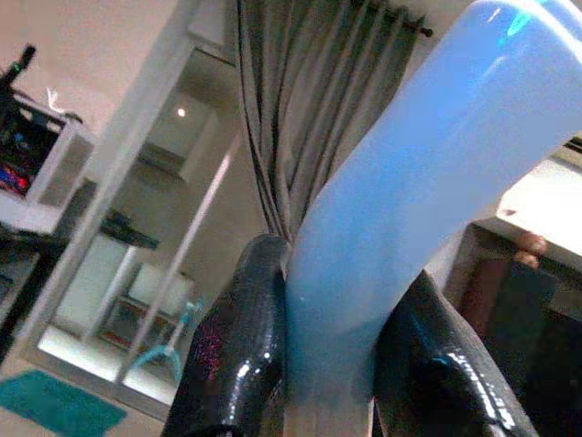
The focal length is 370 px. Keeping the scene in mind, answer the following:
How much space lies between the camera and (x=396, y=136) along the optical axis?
0.06 metres

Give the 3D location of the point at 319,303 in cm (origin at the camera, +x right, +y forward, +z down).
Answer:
(0.5, 6.5, 1.5)

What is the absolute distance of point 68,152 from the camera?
110.7cm

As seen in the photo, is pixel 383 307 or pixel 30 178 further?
pixel 30 178

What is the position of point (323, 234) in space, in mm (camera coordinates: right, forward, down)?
(5, 64, 3)

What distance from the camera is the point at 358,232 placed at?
0.06m

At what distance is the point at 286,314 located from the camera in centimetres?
7.0

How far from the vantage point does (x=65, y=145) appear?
43.02 inches

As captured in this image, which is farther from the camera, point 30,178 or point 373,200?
point 30,178

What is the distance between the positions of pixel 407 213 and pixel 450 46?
0.03 metres

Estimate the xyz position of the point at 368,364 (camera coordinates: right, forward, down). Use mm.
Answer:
(15, 71, 27)

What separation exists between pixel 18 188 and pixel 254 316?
1.28 m

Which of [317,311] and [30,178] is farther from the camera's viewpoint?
[30,178]

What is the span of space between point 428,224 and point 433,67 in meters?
0.03

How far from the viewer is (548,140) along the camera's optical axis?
6.2 cm

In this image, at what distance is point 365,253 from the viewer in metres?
0.06

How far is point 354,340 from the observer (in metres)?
0.07

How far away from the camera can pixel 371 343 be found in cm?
6.8

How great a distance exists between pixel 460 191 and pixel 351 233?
1.9 centimetres
